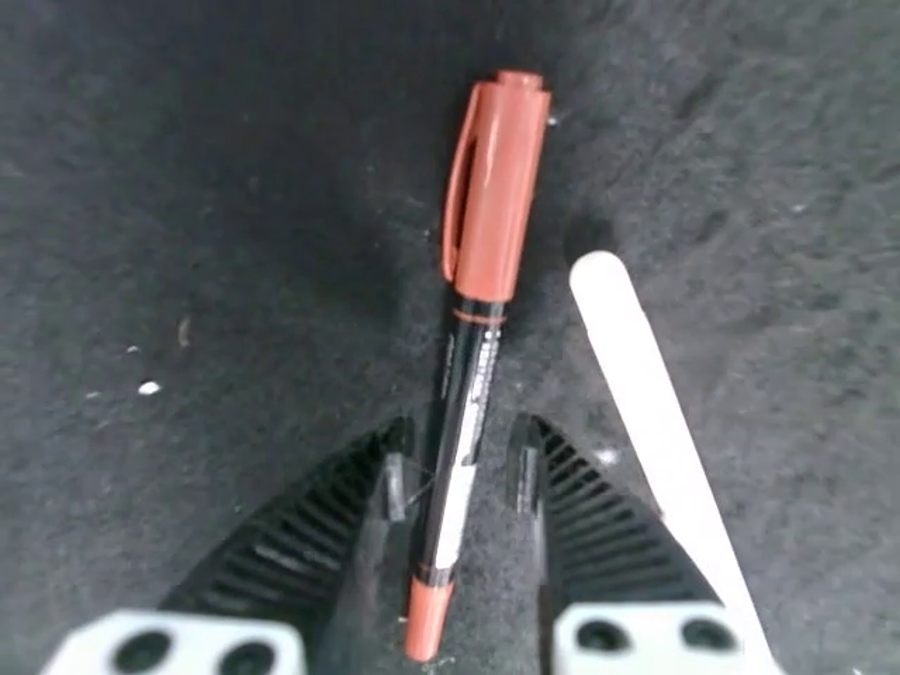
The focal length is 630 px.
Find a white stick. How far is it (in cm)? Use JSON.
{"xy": [620, 333], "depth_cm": 14.2}
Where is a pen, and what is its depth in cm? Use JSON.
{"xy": [498, 148], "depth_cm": 11.9}
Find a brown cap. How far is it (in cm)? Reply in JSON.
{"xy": [429, 601], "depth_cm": 16.0}
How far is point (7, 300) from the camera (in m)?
0.137
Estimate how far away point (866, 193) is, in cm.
13.3
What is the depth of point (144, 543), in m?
0.162
